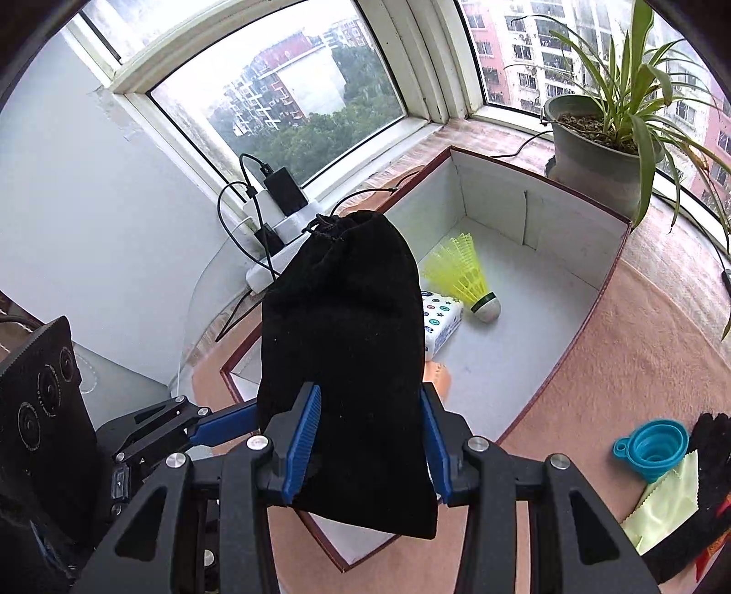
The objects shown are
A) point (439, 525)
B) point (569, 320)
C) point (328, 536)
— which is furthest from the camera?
point (569, 320)

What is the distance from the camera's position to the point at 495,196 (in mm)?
250

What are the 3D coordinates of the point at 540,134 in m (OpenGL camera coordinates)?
(0.287, 0.302, -0.327)

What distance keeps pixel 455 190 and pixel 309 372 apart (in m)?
0.258

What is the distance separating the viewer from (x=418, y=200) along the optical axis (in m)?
0.255

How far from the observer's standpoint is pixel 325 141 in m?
0.419

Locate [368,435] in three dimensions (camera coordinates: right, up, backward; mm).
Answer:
(1, -49, -109)

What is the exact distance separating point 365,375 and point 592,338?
23.2 centimetres

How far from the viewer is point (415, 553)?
181mm

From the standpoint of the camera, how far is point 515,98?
0.339 meters

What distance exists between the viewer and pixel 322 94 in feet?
1.167

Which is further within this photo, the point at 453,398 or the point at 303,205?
the point at 303,205

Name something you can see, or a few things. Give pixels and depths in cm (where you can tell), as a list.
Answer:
- tabletop [617, 375]
- open box [539, 361]: 21.8 cm

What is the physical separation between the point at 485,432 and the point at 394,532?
5.62 inches

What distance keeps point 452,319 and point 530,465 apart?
0.181 metres

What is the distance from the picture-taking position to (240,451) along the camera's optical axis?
70 millimetres

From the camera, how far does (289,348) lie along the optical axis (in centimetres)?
12.9

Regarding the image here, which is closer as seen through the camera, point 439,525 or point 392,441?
point 392,441
